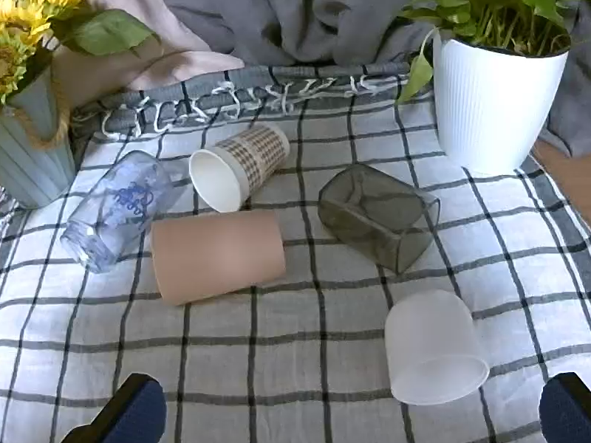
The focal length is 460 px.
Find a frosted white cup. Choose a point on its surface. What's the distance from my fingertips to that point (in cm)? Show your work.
Where the fingertips would meet: at (355, 371), depth ≈ 12.9 cm
Frosted white cup: at (437, 363), depth ≈ 28.6 cm
Ahead = object depth − fingertip depth = 28.6 − 12.9 = 15.7 cm
Right of the fingertips ≈ 5.5 cm
Down from the fingertips ≈ 4.0 cm
Distance = √(ahead² + right² + down²) = √(15.7² + 5.5² + 4.0²) = 17.1 cm
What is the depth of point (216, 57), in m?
0.589
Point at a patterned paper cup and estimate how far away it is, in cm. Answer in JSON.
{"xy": [227, 173], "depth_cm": 41.8}
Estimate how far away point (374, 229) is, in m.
0.379
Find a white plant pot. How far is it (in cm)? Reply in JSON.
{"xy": [494, 100], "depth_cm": 40.6}
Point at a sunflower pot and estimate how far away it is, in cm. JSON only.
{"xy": [26, 153], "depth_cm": 41.7}
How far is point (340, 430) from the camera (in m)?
0.311
